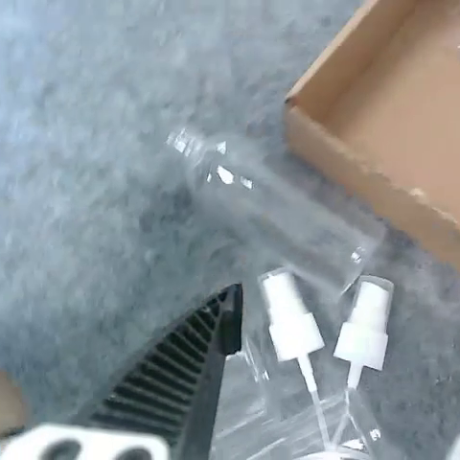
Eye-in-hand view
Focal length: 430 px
Input: How much is the width of the bottle @ (233, 184) (centimeters)? Roughly is fine. Digits only.
Output: 4
Input: What's the depth of the bottle @ (233, 184) in this frame (centimeters)? Roughly is fine. Digits only.
Output: 24
Input: Tell me the actual length of the bottle @ (233, 184). I need it in centimeters. Roughly is fine. Digits only.
Output: 13
